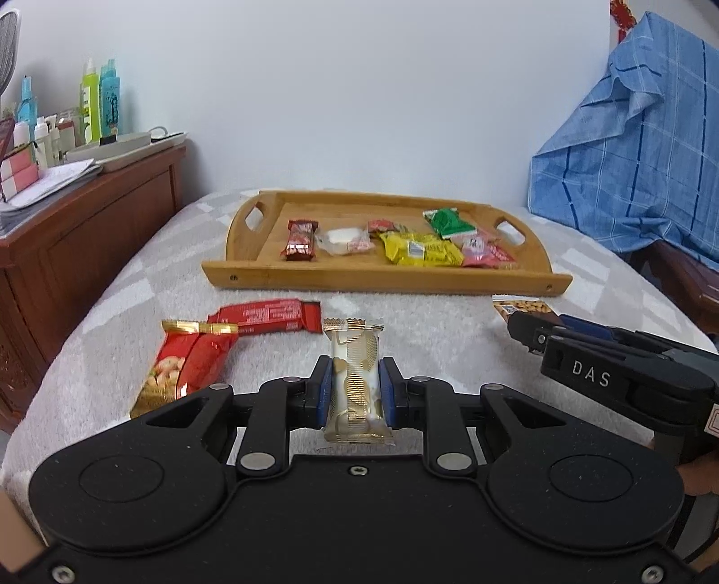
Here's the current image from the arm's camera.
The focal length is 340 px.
**hey which is further back, the red bar wrapper located at x=269, y=314 or the white-and-gold snack packet located at x=354, y=359
Reply in plain English.**
The red bar wrapper, by depth.

**what depth is the wooden tray located at x=314, y=274 at
(in cm) Round it. Reply in plain English.**
About 30 centimeters from the camera.

**the depth at the grey-and-white checked blanket located at x=457, y=329, in cm? Round it. Reply in plain English.**
Roughly 28 centimeters.

**please estimate depth for the red-and-gold nut packet located at x=184, y=364
(in cm) Round it. Reply in plain English.**
19 centimeters or so.

**What's the 3D distance the grey-and-white checked blanket located at x=457, y=329 to the wooden tray located at x=314, y=274, in cm? Round it. Reply in plain English.**
Best guess: 14 centimeters.

**What's the camera depth reading for the spot at x=459, y=352, in cm? Round it. Reply in plain English.**
It's roughly 26 centimeters from the lens.

**The spot at x=112, y=261 and the brown wooden cabinet located at x=81, y=234: which of them is farther from the lens? Reply in plain English.**
I'd go with the spot at x=112, y=261.

**How far does the spot at x=112, y=395 lie from the point of view of this shot, in cm? Round it. Reply in plain English.**
It's 20 centimeters away.

